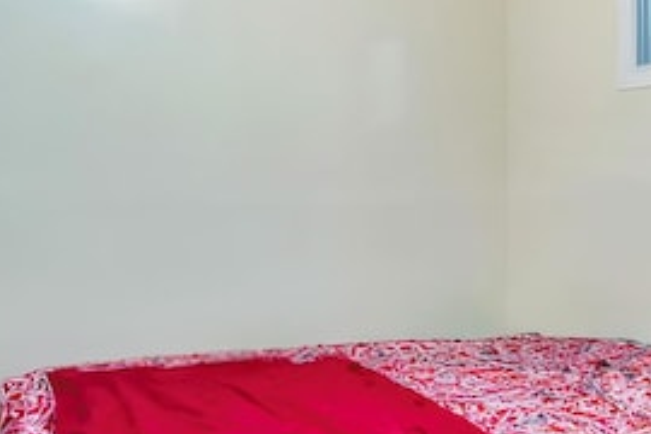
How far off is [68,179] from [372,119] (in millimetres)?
1420

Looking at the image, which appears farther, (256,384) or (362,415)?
(256,384)

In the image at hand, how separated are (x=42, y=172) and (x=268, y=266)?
1032 mm

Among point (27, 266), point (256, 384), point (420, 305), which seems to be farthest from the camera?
point (420, 305)

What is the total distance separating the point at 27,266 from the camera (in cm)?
289

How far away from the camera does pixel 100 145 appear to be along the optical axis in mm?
2937

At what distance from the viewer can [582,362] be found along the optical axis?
7.95 ft

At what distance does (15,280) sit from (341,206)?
1413mm

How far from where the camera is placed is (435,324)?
3.61 metres

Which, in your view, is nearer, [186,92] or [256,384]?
[256,384]

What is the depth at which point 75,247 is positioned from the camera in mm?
2941

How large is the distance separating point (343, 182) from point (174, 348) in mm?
1087

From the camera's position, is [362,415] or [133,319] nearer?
[362,415]

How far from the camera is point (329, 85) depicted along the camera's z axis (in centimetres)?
329

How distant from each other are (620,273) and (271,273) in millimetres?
1646

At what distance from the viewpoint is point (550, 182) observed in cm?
332

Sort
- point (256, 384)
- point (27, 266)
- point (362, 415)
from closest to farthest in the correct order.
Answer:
point (362, 415)
point (256, 384)
point (27, 266)

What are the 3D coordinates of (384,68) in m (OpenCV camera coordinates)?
(0.33, -0.79, 3.41)

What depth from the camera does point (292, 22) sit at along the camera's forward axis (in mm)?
3212

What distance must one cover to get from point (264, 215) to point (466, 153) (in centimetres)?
119

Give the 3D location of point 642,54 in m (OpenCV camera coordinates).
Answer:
(1.47, -0.75, 2.78)

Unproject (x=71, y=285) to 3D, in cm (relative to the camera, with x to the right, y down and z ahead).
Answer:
(-101, 27, 294)

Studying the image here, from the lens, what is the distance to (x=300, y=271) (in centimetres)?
330
